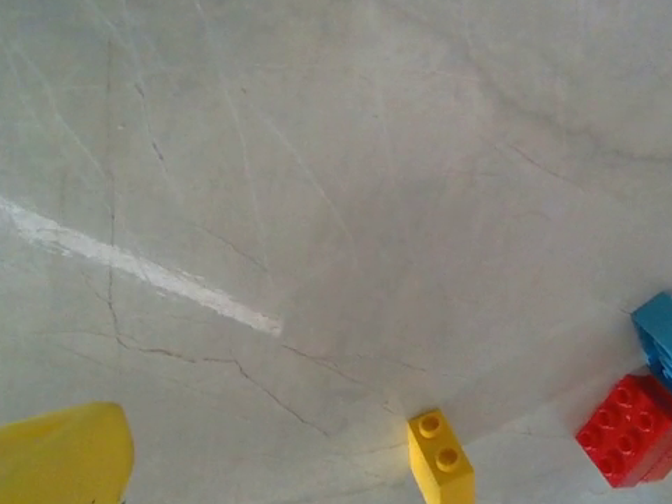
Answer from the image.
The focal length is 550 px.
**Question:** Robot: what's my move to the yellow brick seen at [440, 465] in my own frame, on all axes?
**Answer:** Right: 1.5 cm, down: 10.5 cm and forward: 8.1 cm

